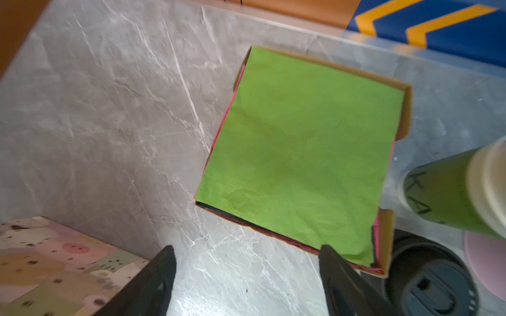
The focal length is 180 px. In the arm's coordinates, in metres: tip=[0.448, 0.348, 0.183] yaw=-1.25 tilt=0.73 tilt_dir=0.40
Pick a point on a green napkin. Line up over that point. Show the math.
Green napkin: pixel (297, 165)
Spot straight below the gripper: (255, 230)
Gap right in the image ≈ 0.051 m
Gap up in the image ≈ 0.069 m
Image right, in the arm's axes = (cos(yaw), sin(yaw)) = (cos(-1.25), sin(-1.25)) = (0.315, -0.949)
Image up, in the arm's axes = (-sin(yaw), cos(yaw)) = (0.949, 0.315)
Move = gap right × image right + gap up × image up = 0.051 × (0.315, -0.949) + 0.069 × (0.949, 0.315) = (0.082, -0.027) m
Goal = tip + move = (0.448, 0.348) + (0.082, -0.027) = (0.530, 0.321) m
Length of the move = √(0.082² + (-0.027)²) = 0.086 m
Lined up before the move (within 0.02 m)? 0.086 ≥ 0.02, so no
